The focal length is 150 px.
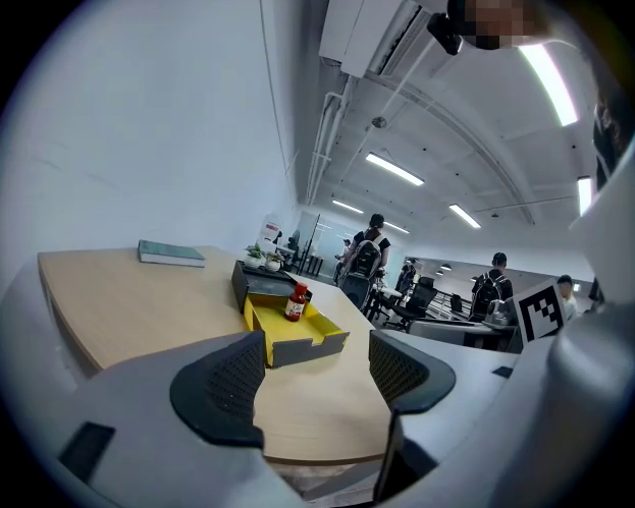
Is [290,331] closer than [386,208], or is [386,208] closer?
[290,331]

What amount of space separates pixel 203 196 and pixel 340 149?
13.281 ft

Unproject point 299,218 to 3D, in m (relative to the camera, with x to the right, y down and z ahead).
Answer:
(-0.647, -1.260, 5.317)

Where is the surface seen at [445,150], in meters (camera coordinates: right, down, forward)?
(2.639, -2.146, 2.254)

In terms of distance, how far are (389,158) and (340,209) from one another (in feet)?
7.85

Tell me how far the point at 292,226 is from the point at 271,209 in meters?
2.68

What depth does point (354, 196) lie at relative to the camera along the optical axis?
5.40 meters

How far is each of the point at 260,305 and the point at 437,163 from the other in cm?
434.6

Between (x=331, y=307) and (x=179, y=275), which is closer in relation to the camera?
(x=179, y=275)

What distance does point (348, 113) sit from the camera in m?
2.44

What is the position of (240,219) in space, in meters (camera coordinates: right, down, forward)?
(-0.814, -0.366, 1.500)

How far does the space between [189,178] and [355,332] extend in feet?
3.47

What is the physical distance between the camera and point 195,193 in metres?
0.73

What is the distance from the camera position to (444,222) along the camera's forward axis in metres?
4.96

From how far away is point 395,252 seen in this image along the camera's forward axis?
535.6 cm

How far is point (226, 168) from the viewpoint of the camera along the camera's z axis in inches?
37.04

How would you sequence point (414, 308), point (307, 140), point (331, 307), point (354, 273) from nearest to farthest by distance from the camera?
point (331, 307) < point (354, 273) < point (414, 308) < point (307, 140)

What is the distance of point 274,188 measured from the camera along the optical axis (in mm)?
2380

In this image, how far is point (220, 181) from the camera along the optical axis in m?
0.94

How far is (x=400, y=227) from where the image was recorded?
5366mm

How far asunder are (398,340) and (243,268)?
19.99 inches

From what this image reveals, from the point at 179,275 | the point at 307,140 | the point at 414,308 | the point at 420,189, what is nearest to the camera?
the point at 179,275

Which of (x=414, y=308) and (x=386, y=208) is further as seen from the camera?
(x=386, y=208)
